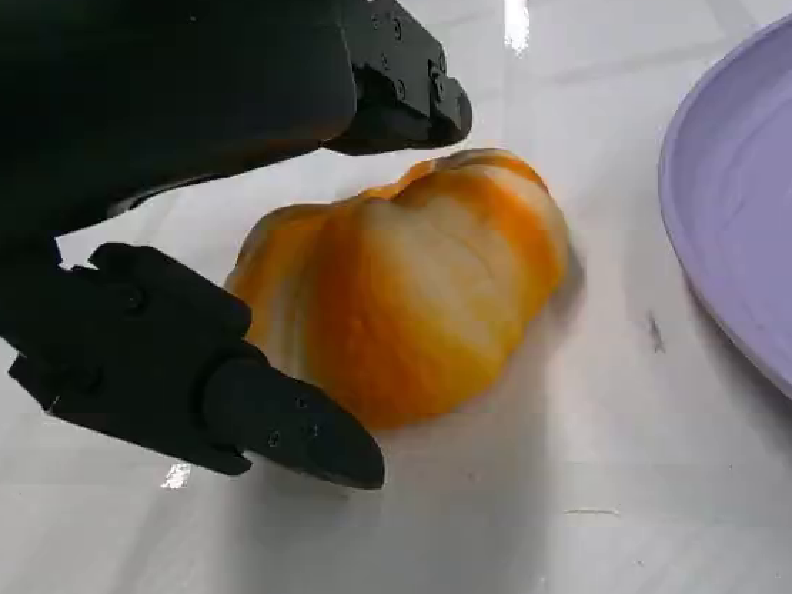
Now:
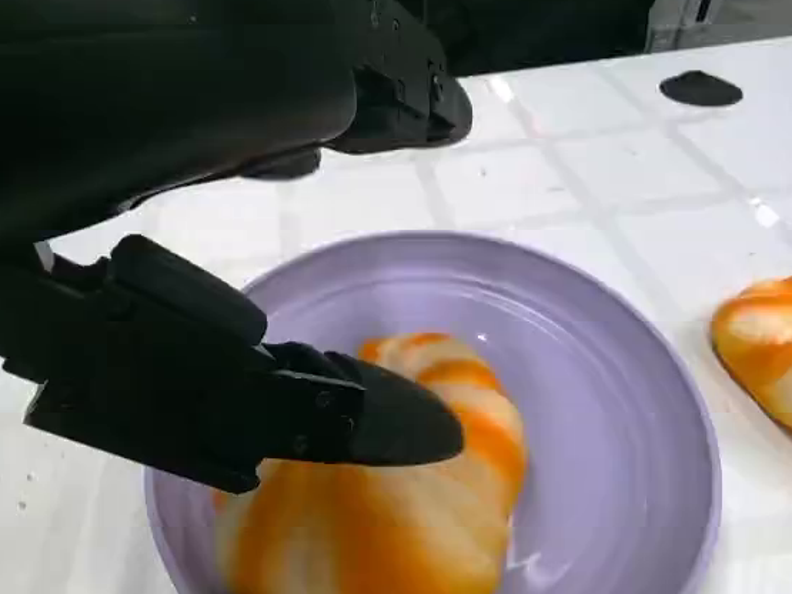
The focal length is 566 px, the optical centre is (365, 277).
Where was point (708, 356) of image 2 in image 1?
out of view
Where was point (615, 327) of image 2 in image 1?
out of view
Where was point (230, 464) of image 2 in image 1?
on the gripper
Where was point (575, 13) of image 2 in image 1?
out of view
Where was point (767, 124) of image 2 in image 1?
out of view
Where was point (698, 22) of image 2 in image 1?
out of view
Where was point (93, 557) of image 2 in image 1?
[581, 399]
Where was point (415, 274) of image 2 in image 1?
out of view
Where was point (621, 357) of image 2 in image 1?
out of view
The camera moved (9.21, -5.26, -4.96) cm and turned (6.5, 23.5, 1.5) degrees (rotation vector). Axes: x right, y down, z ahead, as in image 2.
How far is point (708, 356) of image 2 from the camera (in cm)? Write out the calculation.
In image 1: out of view, so can't triangulate
Estimated depth ≈ 24.4 cm
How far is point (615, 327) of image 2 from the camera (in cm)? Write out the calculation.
In image 1: out of view, so can't triangulate
Estimated depth ≈ 23.4 cm
